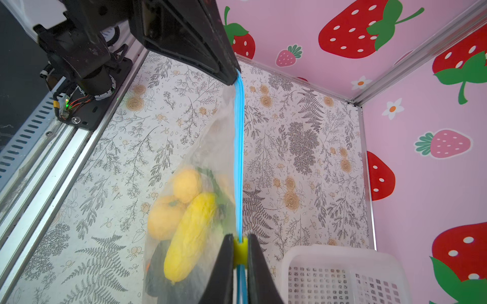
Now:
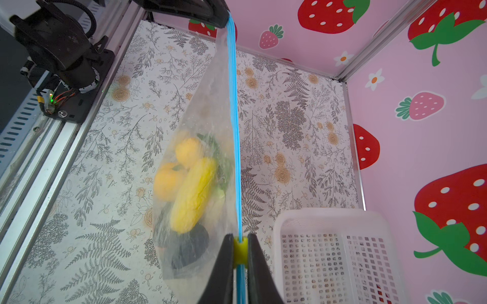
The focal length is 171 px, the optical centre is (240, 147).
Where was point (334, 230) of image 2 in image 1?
[343, 266]
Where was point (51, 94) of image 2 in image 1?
[67, 99]
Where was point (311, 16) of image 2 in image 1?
[332, 40]
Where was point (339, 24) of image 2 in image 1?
[360, 50]
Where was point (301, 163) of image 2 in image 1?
[312, 189]
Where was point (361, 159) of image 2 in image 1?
[373, 190]
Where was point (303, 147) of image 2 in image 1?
[315, 172]
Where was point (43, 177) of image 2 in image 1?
[49, 184]
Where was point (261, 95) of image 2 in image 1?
[275, 114]
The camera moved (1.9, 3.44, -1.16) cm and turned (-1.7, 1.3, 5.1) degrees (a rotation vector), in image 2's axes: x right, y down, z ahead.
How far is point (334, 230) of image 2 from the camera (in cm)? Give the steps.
In image 1: (343, 266)
Lens distortion: small, but non-square pixels can throw off triangulation
Depth ≈ 41.9 cm
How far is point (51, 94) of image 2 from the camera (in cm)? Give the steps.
In image 1: (67, 99)
Lens distortion: small
Corrected for the turn = (67, 99) rotated by (1.7, -1.3, -5.1) degrees = (54, 109)
Parallax in y = 109 - 94 = 15 px
Pixels from centre = 109 - 147 = -38 px
Depth = (focal length · move down - pixels from centre · move ahead) / parallax = (171 · 3.44 - (-38) · (-1.16)) / 15 = (588.24 - 44.08) / 15 = 544.16 / 15 = 36.3 cm
